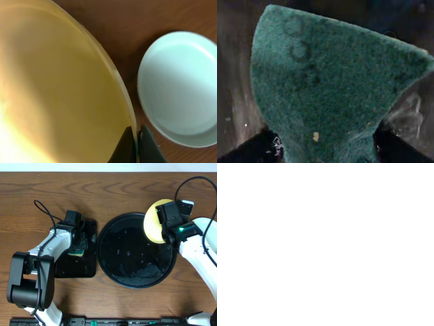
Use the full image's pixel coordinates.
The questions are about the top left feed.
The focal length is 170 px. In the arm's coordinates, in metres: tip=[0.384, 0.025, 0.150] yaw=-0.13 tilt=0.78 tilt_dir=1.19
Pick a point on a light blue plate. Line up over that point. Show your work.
Light blue plate: pixel (191, 89)
Where the gripper would land: (106, 136)
Gap right in the image ≈ 0.139 m
Gap up in the image ≈ 0.077 m
Image right, in the arm's axes = (cos(yaw), sin(yaw)) = (cos(-0.13), sin(-0.13)) = (0.992, -0.130)
Image up, in the arm's axes = (-sin(yaw), cos(yaw)) = (0.130, 0.992)
Move = gap right × image right + gap up × image up = 0.139 × (0.992, -0.130) + 0.077 × (0.130, 0.992) = (0.148, 0.058) m
Target = tip + move = (0.384, 0.025) + (0.148, 0.058) = (0.532, 0.083) m
Distance to move = √(0.148² + 0.058²) = 0.159 m
Lined up to begin with (within 0.02 m)? 0.159 ≥ 0.02, so no
